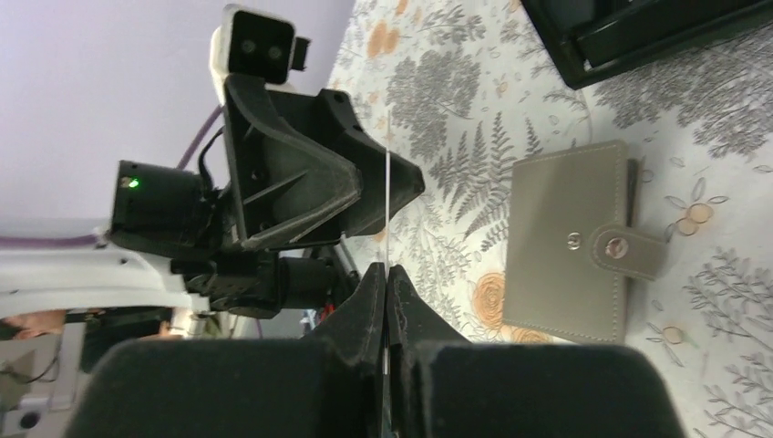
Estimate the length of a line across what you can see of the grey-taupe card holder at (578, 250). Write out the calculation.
Actual size ≈ 8.5 cm
Edges: (509, 236), (664, 246)
Size in pixels = √((664 - 509)² + (246 - 236)²) = 155 px
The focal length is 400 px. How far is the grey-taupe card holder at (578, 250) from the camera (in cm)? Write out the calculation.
Depth = focal length · actual size / size in pixels = 400 · 8.5 / 155 = 21.9 cm
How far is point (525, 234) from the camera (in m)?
0.241
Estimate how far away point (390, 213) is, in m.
0.206
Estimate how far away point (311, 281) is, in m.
0.455
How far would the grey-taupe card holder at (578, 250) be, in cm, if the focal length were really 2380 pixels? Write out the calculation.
Depth = focal length · actual size / size in pixels = 2380 · 8.5 / 155 = 130.5 cm
